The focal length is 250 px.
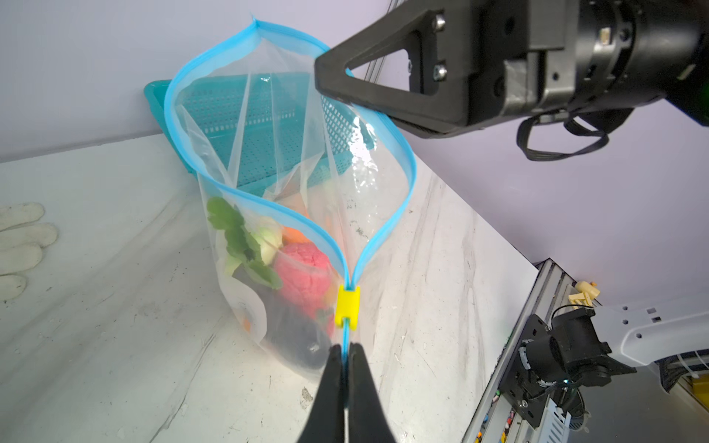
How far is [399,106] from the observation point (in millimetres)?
131

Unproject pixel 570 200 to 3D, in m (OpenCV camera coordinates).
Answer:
(0.523, -0.038, 0.587)

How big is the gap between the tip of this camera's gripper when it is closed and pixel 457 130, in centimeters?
11.9

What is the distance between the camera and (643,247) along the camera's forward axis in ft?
1.751

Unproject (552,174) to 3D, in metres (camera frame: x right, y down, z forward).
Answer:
(0.484, -0.097, 0.591)

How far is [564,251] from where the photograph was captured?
637 millimetres

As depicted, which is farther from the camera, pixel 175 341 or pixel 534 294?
pixel 534 294

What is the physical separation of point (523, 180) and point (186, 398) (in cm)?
77.7

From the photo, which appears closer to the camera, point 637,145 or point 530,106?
point 530,106

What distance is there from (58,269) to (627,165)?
3.165 ft

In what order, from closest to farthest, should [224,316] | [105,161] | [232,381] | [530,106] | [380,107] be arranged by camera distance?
1. [530,106]
2. [380,107]
3. [232,381]
4. [224,316]
5. [105,161]

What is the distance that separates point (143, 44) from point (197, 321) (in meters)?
0.423

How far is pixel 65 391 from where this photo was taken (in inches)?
10.38

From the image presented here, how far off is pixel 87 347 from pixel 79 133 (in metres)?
0.352

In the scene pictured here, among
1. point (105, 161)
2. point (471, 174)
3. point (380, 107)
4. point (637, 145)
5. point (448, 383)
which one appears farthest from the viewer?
point (471, 174)

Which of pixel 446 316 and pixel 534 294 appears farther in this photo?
pixel 534 294

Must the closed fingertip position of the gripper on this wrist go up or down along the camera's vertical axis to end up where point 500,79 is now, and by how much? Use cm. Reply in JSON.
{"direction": "up", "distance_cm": 10.6}

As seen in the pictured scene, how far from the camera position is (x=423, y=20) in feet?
0.416

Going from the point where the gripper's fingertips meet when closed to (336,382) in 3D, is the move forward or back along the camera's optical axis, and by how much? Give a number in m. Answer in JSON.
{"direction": "back", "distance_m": 0.020}

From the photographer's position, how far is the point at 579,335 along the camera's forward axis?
370 millimetres

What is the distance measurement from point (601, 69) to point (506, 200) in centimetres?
63.2

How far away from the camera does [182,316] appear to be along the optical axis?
334mm

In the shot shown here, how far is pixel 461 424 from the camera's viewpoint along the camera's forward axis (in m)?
0.368

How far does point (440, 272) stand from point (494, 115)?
0.454 m

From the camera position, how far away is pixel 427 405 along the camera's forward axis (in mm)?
369

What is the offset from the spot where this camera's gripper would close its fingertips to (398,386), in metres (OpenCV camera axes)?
(0.075, 0.183, 0.276)

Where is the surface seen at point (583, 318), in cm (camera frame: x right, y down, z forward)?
(35.4, 14.2, 37.6)
